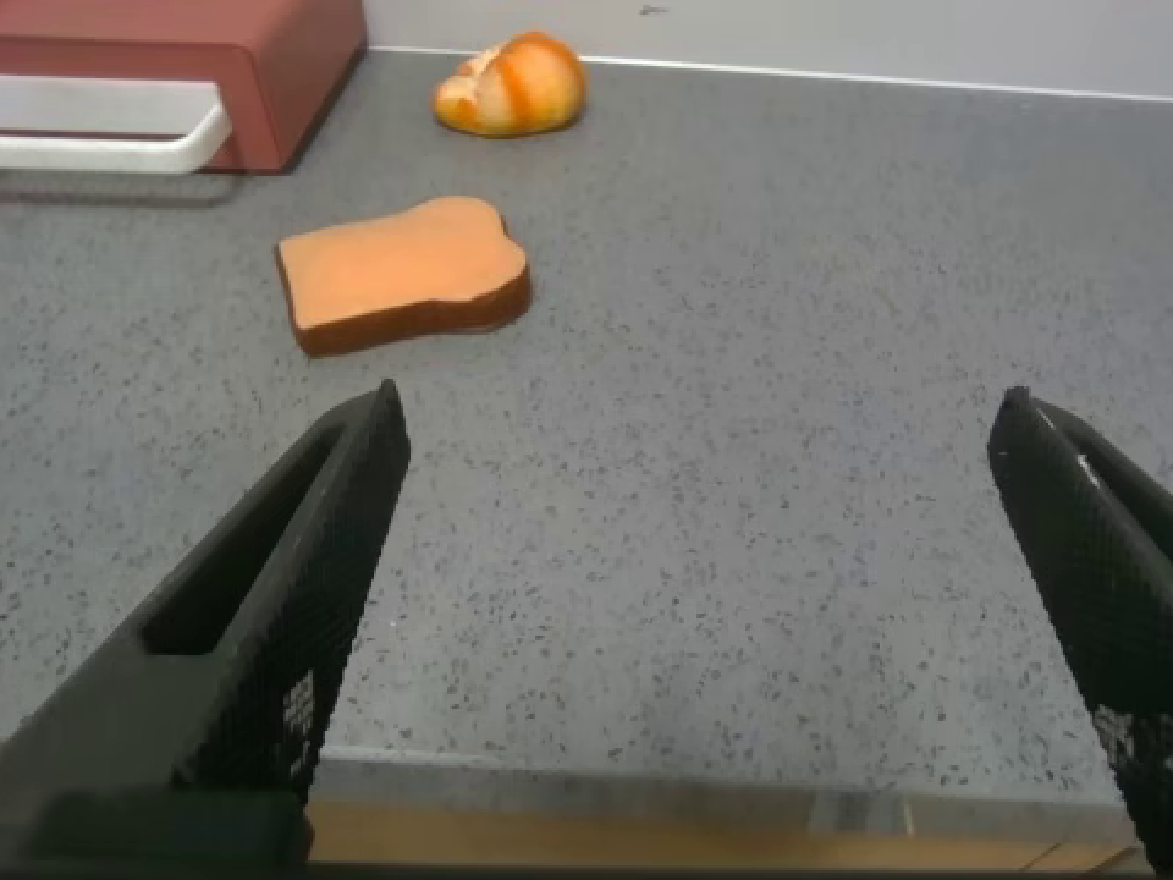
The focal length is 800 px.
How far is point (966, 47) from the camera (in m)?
0.62
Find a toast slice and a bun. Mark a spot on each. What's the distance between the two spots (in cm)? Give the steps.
Toast slice: at (401, 272), depth ≈ 39.3 cm
Bun: at (511, 89), depth ≈ 52.0 cm
Gap across the image ≈ 15.3 cm
Depth gap = 52.0 - 39.3 = 12.7 cm
Distance = √(gap across the image² + depth gap²) = √(15.3² + 12.7²) = 19.9 cm
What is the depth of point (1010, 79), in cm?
63.3
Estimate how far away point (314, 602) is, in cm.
8.6
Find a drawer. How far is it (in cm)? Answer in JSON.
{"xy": [130, 50], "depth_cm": 43.5}
